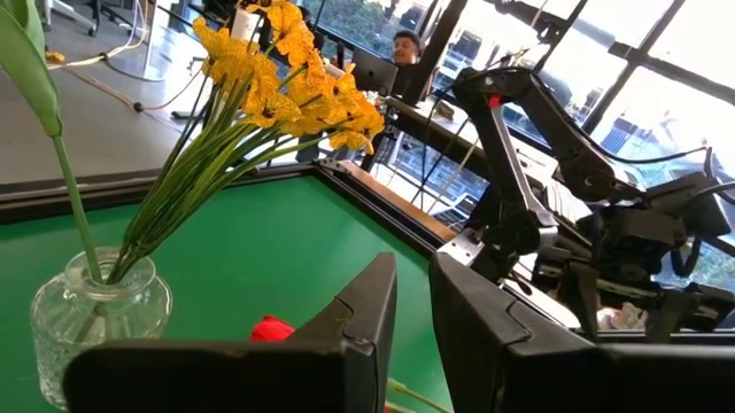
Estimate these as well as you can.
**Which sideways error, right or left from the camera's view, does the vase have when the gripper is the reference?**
Left.

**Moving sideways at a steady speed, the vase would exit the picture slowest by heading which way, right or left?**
Right.

